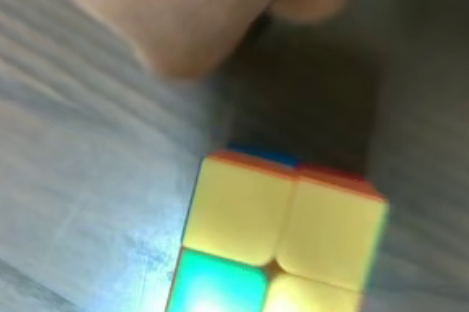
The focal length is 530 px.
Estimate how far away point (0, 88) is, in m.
0.18
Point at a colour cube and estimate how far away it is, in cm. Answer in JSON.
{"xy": [288, 217], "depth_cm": 13.4}
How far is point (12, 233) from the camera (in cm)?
18.8
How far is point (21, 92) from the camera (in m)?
0.18
